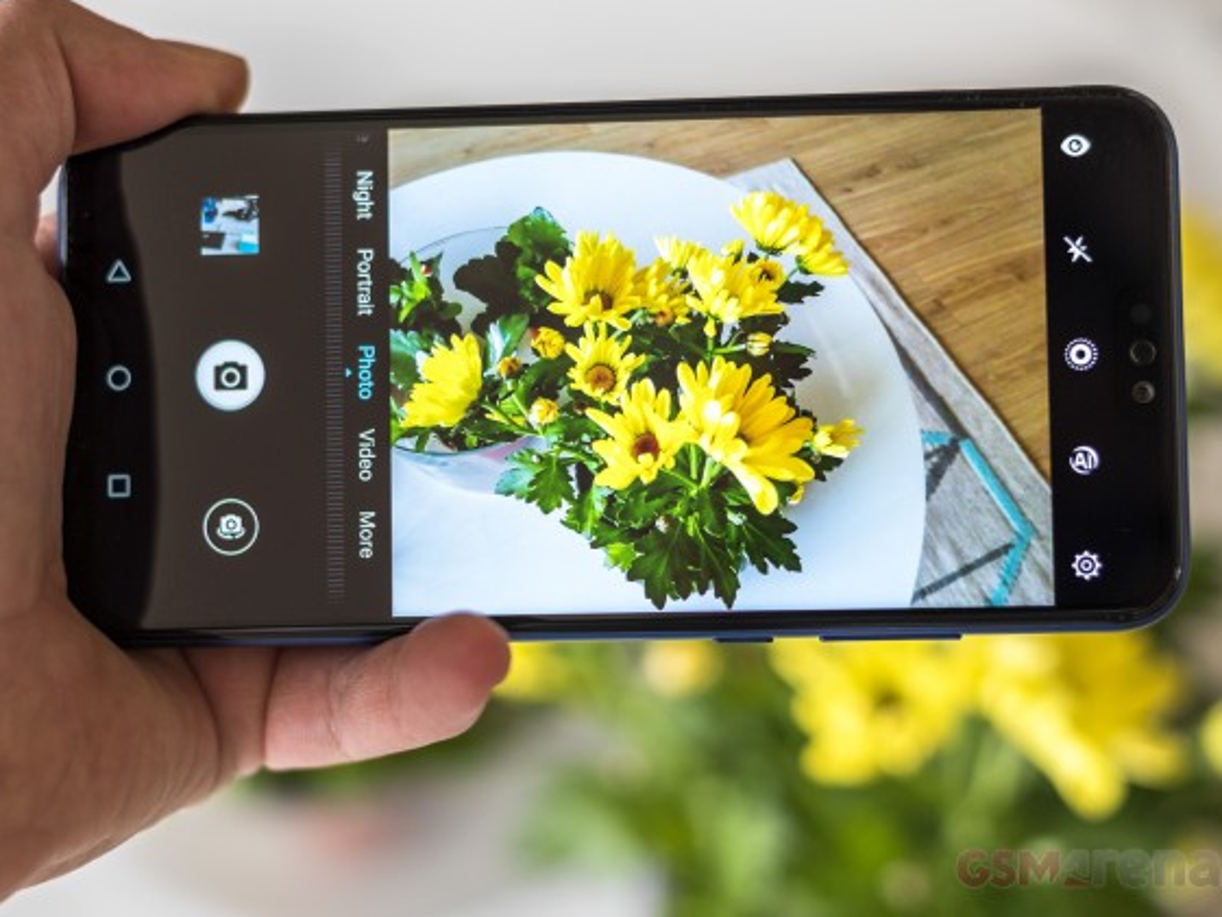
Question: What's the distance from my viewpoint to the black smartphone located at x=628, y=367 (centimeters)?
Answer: ~33.2 centimeters

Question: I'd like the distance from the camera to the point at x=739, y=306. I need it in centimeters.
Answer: ~33.3 centimeters

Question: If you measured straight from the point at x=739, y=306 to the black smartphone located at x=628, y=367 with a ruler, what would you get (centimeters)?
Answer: ~1.8 centimeters

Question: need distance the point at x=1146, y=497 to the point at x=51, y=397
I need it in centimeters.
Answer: ~15.5 centimeters

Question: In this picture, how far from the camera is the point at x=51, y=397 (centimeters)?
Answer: ~32.6 centimeters

